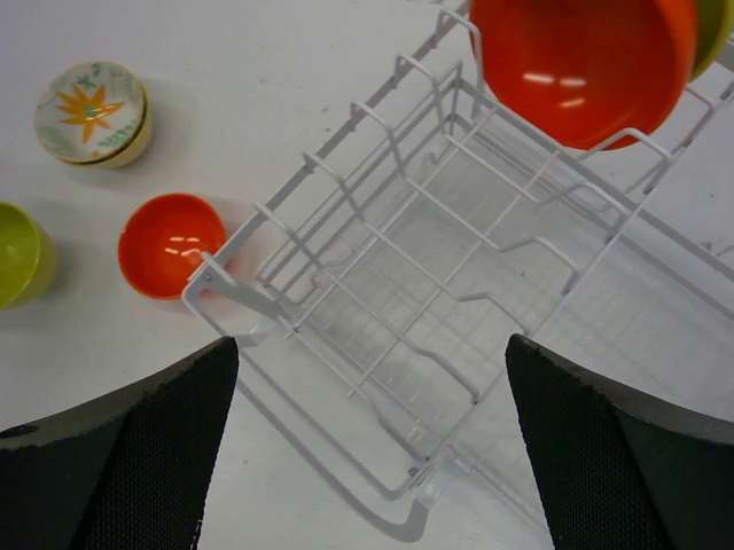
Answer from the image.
camera range to the point at <157, 455> (millimetres): 94
closest between the point at <138, 492> and the point at <599, 227>: point at <138, 492>
lens-to-rack at <367, 344> distance (millimetres): 470
camera depth of the point at <350, 230> (millimetres): 498
the point at <400, 142> range from camera (millimetres): 515
estimated depth of the point at <403, 147> (millimetres): 514
lens-to-point at <304, 308> distance (millimetres): 483
